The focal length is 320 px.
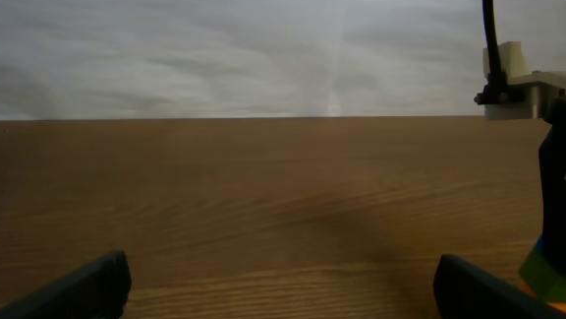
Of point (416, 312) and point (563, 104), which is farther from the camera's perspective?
point (416, 312)

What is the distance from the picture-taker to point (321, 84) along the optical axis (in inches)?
25.04

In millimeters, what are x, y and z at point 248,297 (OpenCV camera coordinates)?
(-32, 126, 291)

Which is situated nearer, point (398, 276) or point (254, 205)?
point (398, 276)

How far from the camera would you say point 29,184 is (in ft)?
1.31

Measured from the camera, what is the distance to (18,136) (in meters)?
0.50

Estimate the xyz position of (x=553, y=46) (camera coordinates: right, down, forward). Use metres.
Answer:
(0.594, -0.247, 0.696)

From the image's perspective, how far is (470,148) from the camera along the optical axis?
60.9 cm

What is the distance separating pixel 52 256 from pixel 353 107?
0.56m

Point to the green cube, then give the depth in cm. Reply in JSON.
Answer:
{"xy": [550, 272], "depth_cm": 22.3}

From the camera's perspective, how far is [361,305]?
294mm

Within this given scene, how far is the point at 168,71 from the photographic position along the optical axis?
1.824ft

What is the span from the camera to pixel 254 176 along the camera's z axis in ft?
1.51

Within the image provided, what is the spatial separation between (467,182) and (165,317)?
462mm

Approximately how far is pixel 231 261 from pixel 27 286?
0.18 m

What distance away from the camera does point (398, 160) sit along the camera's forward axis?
541 mm

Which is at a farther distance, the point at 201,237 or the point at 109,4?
the point at 109,4

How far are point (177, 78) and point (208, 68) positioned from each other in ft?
0.19
